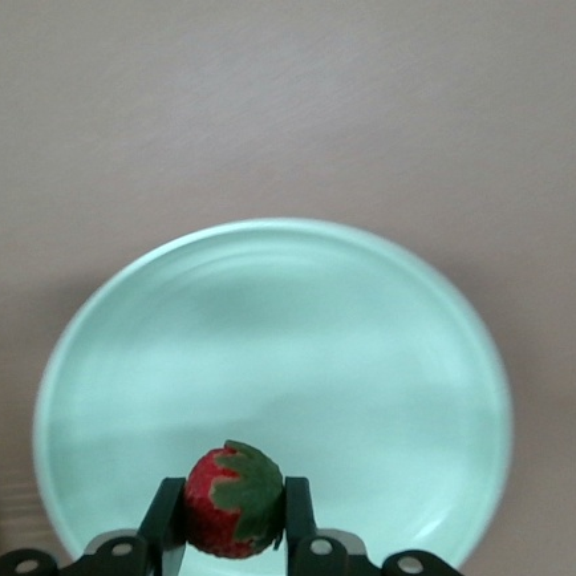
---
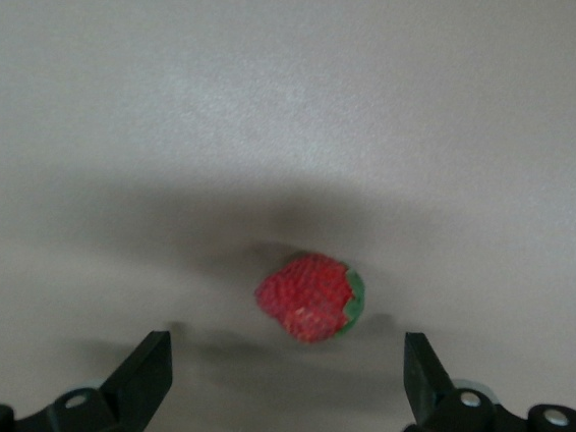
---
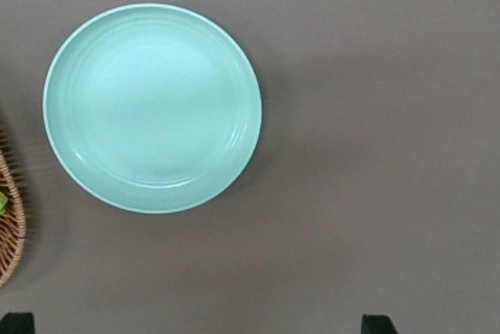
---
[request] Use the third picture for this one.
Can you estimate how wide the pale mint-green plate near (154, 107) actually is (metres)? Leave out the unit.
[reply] 0.197
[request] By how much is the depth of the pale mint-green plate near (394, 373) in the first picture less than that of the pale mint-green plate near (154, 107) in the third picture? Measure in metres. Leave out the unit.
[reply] 0.288
